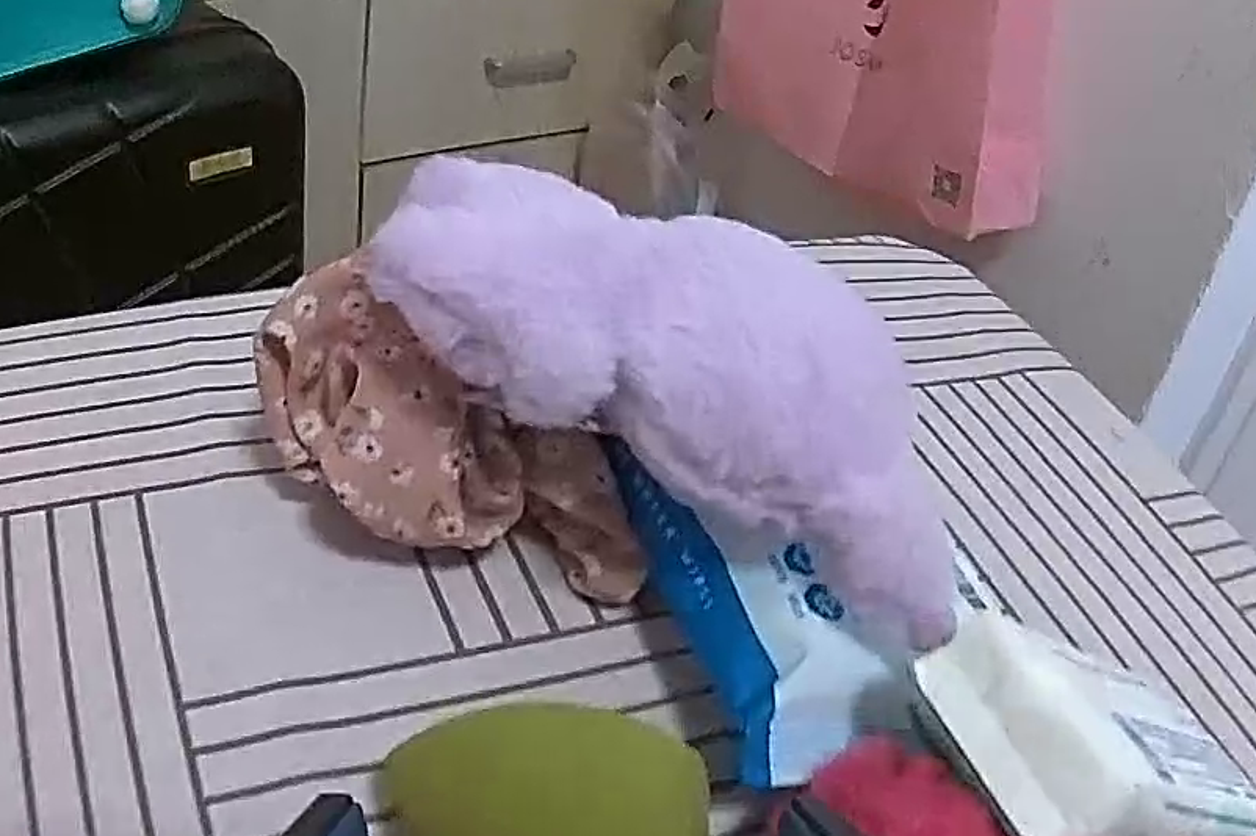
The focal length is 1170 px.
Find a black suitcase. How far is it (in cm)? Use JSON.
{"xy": [146, 171], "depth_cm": 70.7}
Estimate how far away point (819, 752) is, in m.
0.193
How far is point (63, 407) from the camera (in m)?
0.263
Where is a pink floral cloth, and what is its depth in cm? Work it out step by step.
Position in the image: (364, 412)
Endpoints: (266, 322), (632, 598)
Span in the image = √((632 - 266)² + (598 - 322)²) = 458 px
Real span ≈ 9.2 cm
Distance from the camera = focal length · real span / span in the image = 1170 · 9.2 / 458 = 23.5 cm
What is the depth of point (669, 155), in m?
1.109
